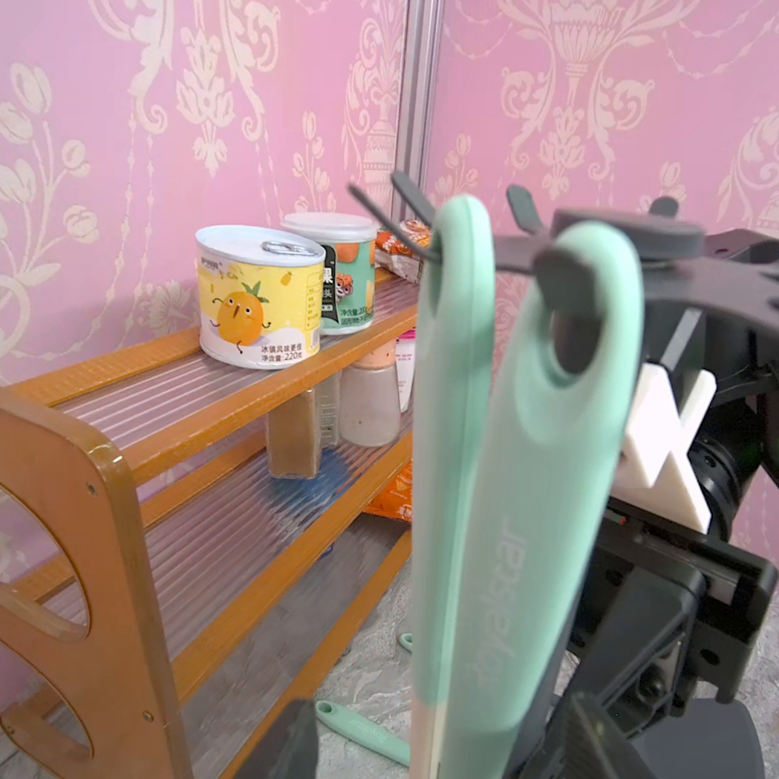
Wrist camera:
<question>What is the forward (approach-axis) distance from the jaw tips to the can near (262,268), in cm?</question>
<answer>22.4 centimeters</answer>
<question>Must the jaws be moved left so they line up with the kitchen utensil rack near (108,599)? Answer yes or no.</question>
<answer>yes</answer>
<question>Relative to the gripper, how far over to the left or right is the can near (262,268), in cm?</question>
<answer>left by 10.0 centimeters</answer>
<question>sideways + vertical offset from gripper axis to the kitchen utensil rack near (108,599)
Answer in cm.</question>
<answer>left by 14.9 centimeters; down by 7.4 centimeters</answer>
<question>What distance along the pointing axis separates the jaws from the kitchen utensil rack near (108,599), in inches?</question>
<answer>4.2 inches</answer>
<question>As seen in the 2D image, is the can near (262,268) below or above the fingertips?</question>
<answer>above</answer>
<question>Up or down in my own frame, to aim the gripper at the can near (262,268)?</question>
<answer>up</answer>
